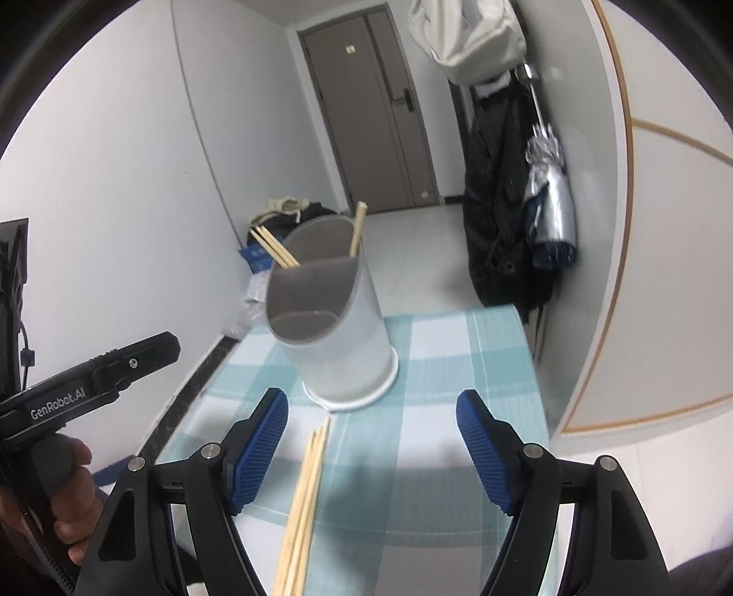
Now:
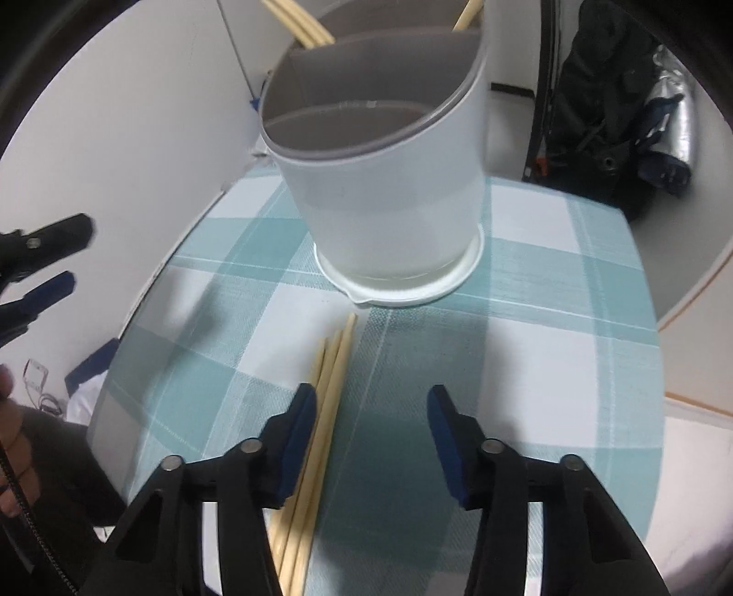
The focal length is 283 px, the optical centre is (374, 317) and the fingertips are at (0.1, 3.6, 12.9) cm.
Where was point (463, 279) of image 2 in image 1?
[389, 388]
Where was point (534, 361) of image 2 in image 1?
[433, 426]
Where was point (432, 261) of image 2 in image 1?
[362, 382]
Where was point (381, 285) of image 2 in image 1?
[343, 400]
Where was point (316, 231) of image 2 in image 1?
[303, 375]
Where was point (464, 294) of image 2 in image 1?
[390, 396]
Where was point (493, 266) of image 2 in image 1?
[408, 376]
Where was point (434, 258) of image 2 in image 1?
[363, 381]
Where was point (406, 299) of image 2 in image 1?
[357, 405]
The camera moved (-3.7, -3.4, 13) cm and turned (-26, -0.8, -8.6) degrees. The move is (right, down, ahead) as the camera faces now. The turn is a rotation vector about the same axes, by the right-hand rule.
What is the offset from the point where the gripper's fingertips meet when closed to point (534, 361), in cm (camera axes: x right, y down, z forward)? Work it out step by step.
Same point in image 1: (433, 426)
Lens distortion: too large to triangulate
Depth by eye ≈ 13.9 cm
Right of the camera ≈ 9.0 cm
Down from the camera ≈ 2.4 cm
From the fingertips = (right, down, depth) − fingertips = (9.0, 2.4, 13.9) − (0.1, 3.6, 12.9) = (8.9, -1.2, 1.0) cm
Between the fingers? no
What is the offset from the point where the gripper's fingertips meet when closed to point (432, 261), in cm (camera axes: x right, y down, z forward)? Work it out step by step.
Same point in image 1: (362, 382)
Lens distortion: small
Corrected for the turn = (362, 382) rotated by (26, 0.8, 8.6) degrees = (366, 250)
Disparity in x = 366 − 432 = -66 px
Pixels from centre = 366 − 374 = -8 px
Depth = (focal length × move right − pixels from centre × move ahead) / disparity = (283 × (-3.7) − (-8) × 13) / (-66) = (-1047.1 − (-104)) / (-66) = -943.1 / (-66) = 14.3 cm
Right of the camera ≈ 3.1 cm
Down from the camera ≈ -3.0 cm
From the fingertips = (right, down, depth) − fingertips = (3.1, -3.0, 14.3) − (0.1, 3.6, 12.9) = (3.0, -6.6, 1.4) cm
Between the fingers? no
